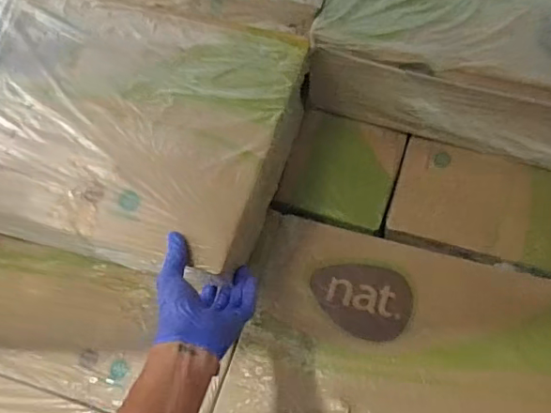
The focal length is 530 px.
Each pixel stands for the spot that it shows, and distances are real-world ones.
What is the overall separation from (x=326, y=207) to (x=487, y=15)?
32.7cm

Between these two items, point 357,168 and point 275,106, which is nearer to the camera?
point 275,106

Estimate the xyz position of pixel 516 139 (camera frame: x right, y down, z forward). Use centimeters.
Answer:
(32.2, -8.8, 69.0)

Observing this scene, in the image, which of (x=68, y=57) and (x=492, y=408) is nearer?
(x=492, y=408)

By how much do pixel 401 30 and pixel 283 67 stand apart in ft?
0.546

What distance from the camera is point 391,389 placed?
632 millimetres

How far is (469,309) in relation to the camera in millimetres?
649

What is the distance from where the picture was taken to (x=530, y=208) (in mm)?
685

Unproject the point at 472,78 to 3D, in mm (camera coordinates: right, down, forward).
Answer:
(249, -159, 666)

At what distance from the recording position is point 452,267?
0.657 m

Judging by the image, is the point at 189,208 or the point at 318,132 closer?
the point at 189,208

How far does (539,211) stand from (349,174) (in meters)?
0.262

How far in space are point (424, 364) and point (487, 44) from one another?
16.45 inches

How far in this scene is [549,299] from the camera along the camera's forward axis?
2.075ft

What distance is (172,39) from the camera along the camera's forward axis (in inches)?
27.33

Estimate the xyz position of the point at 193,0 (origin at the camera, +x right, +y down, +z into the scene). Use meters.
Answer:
(-0.100, -0.260, 0.731)

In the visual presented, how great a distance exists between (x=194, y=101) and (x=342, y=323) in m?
0.323

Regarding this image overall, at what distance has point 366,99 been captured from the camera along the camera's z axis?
0.721 metres

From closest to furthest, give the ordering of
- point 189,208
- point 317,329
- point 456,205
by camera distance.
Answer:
1. point 189,208
2. point 317,329
3. point 456,205

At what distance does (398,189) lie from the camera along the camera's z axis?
753 mm

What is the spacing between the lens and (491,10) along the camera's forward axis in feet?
2.313

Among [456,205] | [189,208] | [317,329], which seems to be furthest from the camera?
[456,205]

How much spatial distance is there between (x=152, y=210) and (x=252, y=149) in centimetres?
13.1
